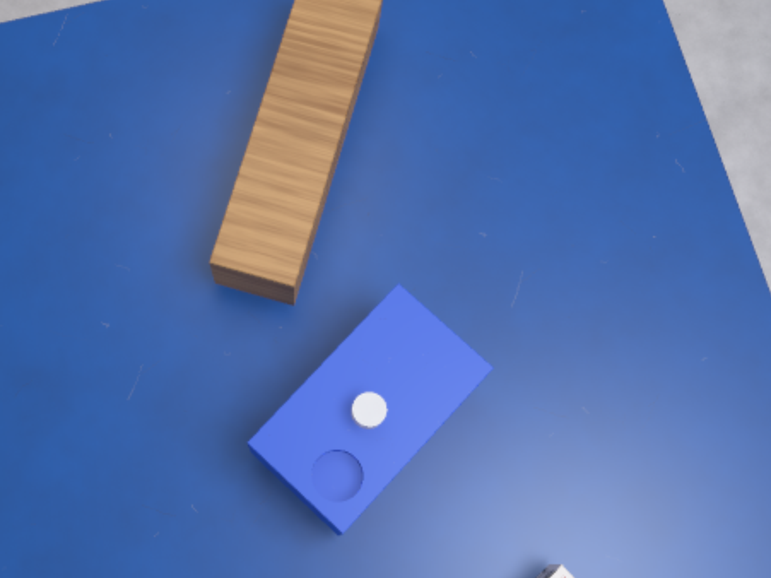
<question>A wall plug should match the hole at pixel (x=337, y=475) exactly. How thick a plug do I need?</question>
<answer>3 cm.</answer>
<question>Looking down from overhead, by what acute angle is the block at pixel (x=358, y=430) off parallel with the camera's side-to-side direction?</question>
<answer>48°.</answer>
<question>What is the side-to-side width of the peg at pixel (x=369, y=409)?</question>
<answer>2 cm.</answer>
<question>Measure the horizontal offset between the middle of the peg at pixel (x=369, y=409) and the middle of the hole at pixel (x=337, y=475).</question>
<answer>5 cm.</answer>
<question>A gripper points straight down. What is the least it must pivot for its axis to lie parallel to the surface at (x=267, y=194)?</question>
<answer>90°.</answer>
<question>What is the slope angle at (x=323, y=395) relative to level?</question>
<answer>0°.</answer>
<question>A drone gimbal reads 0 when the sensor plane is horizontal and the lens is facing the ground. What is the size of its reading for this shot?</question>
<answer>16°.</answer>
